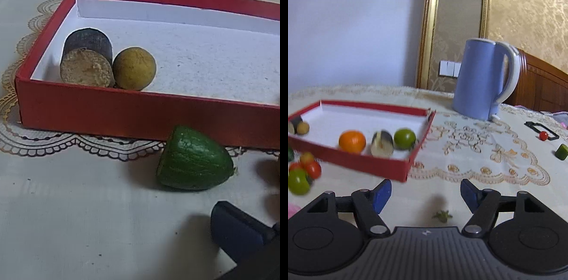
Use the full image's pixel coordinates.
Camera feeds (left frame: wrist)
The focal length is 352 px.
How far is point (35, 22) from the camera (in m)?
0.341
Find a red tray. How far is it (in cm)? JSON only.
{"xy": [247, 124], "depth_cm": 17.6}
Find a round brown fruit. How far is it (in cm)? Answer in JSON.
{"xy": [134, 68], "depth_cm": 22.0}
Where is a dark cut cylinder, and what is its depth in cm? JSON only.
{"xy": [87, 56], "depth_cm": 21.2}
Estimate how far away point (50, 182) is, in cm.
17.1
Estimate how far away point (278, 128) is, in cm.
17.5
